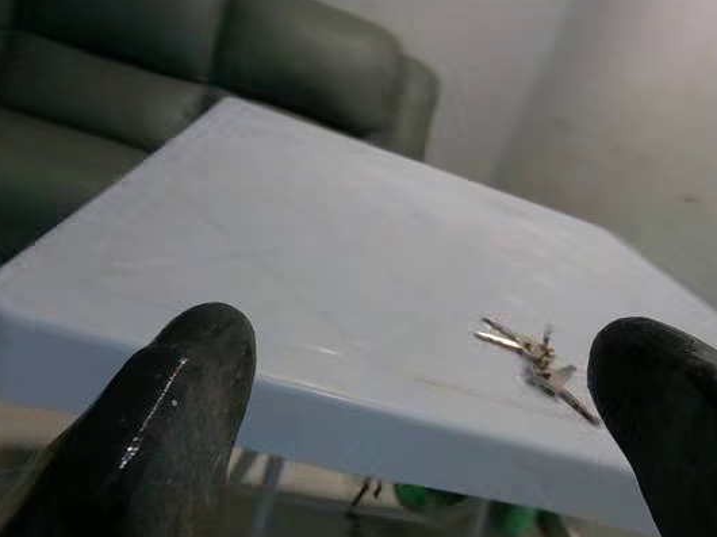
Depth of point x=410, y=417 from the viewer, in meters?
Close to 0.268 m.

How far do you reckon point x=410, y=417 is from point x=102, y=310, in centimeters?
15.6 cm or so.

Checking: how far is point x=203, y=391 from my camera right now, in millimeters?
Maybe 76 mm.

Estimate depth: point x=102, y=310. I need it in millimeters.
About 260 mm.

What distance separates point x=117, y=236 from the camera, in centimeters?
Depth: 32.8 cm.

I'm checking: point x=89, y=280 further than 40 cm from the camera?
No

